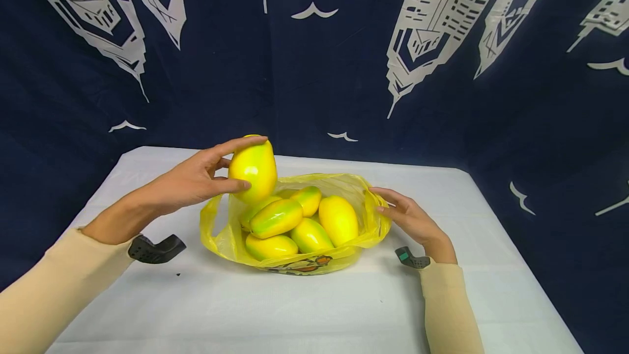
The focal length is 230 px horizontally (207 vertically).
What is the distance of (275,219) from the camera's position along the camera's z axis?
430 mm

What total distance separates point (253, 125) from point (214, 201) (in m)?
0.29

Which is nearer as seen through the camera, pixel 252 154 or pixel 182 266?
pixel 252 154

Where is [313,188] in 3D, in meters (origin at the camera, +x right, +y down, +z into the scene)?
(0.012, 0.030, 0.567)

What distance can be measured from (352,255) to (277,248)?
148 mm

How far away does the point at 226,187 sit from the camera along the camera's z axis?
0.898 ft

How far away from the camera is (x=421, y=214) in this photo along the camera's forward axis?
1.463 ft

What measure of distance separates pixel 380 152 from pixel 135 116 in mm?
657

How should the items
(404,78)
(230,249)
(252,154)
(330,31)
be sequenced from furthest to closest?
(404,78) → (330,31) → (230,249) → (252,154)

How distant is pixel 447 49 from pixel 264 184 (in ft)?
1.47

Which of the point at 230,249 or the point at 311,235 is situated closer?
the point at 230,249

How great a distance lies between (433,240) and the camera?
16.81 inches

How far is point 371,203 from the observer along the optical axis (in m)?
0.48

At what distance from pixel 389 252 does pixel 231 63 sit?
0.55m

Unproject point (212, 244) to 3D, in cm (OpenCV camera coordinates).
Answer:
(-15.5, 12.0, 38.0)

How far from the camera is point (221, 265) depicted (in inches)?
18.03

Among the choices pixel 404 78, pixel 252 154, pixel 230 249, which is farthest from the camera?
pixel 404 78

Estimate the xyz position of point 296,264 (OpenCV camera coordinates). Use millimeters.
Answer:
(-22, 176, 427)

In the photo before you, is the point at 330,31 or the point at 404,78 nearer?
the point at 330,31

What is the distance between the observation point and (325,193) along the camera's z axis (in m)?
0.58

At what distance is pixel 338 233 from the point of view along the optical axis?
0.48 metres

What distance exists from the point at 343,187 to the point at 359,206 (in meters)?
0.06

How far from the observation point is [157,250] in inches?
10.86
